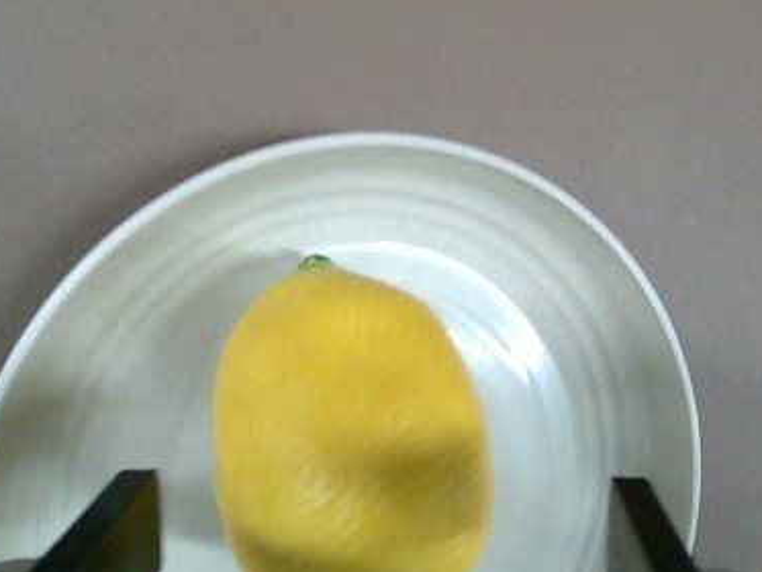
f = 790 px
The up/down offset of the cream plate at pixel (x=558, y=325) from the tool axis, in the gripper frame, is 2.4 centimetres up.
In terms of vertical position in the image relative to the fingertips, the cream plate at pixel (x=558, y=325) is further up.
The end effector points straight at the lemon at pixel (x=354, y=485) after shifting 0.5 centimetres to the left and 1.2 centimetres up.
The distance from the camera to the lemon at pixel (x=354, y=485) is 15.2 centimetres.
